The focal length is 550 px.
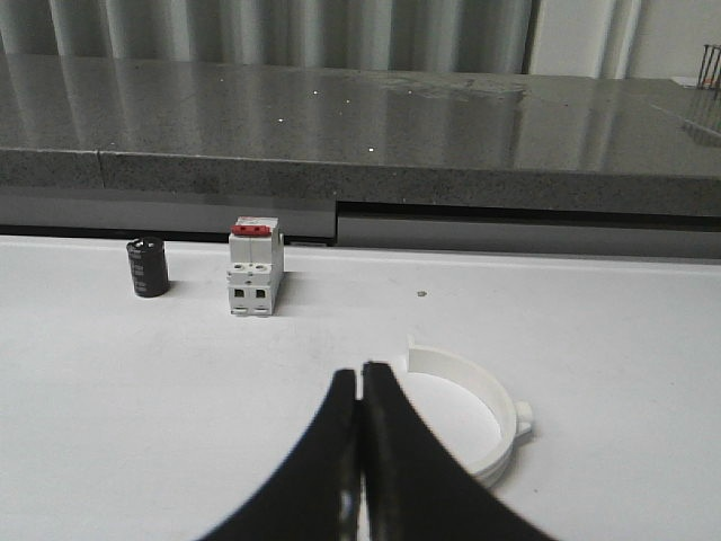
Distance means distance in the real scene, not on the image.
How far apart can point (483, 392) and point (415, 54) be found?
80.9cm

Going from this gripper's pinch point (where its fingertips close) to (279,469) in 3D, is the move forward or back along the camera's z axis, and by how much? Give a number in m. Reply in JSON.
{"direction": "back", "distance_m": 0.039}

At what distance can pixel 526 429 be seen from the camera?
1.152 feet

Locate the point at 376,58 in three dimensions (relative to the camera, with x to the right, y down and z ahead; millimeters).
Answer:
(37, -365, 1021)

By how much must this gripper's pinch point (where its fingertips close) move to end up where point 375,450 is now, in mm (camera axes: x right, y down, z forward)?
(0, -2, -30)

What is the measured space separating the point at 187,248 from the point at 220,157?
106 millimetres

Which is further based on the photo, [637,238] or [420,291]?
[637,238]

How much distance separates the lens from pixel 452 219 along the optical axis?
585 mm

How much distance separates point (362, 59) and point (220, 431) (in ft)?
2.744

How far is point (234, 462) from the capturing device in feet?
1.088

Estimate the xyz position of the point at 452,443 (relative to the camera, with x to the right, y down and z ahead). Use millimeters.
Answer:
(60, 117, 351)

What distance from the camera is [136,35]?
103.3 cm

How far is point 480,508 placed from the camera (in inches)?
2.59

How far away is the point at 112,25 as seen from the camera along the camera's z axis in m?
1.012

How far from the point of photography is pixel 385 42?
1001 mm

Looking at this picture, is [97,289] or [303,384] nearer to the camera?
[303,384]

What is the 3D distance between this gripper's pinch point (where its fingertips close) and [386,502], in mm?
43

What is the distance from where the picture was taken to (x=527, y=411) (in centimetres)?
35.6

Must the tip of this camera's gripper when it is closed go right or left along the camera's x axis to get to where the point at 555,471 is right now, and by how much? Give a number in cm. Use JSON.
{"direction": "right", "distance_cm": 11.6}

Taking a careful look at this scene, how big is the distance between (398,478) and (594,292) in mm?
505

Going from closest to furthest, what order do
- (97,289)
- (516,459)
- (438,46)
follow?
(516,459), (97,289), (438,46)

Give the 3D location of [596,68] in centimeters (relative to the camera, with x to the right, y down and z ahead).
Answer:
(45.2, -35.7, 105.5)

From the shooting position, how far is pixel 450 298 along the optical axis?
0.511 metres

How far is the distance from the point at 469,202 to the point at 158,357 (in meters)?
0.320

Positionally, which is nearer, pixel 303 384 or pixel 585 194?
pixel 303 384

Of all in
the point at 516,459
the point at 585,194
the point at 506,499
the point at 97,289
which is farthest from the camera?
the point at 585,194

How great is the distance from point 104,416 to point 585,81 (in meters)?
0.963
